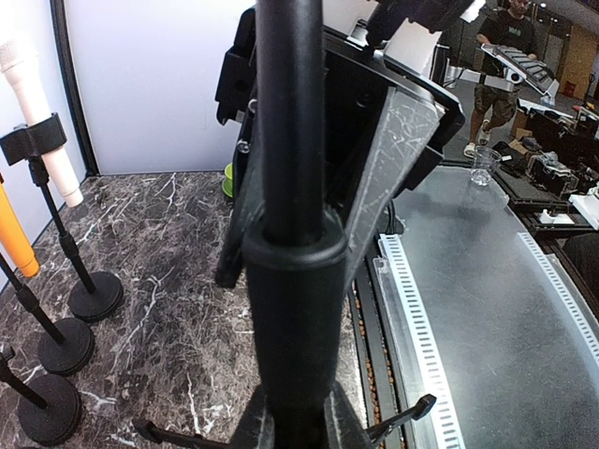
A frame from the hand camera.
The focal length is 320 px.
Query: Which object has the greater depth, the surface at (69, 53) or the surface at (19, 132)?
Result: the surface at (69, 53)
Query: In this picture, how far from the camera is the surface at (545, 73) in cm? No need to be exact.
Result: about 58cm
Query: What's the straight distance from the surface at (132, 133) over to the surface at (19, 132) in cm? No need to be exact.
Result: about 61cm
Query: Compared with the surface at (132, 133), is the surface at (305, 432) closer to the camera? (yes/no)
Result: yes
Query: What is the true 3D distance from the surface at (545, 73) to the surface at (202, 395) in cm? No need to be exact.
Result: about 101cm
